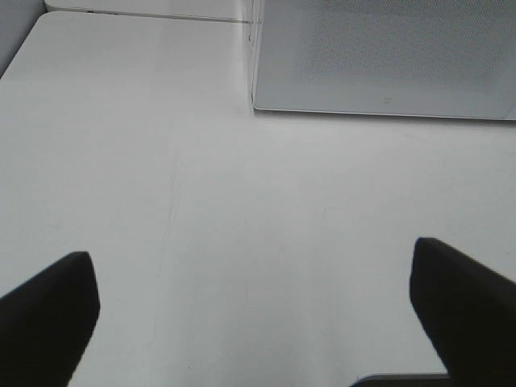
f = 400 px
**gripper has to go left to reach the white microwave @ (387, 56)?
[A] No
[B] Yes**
A

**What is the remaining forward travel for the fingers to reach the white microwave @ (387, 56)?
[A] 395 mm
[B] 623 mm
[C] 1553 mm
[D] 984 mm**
A

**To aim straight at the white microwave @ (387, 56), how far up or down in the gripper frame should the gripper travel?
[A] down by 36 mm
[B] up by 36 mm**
B

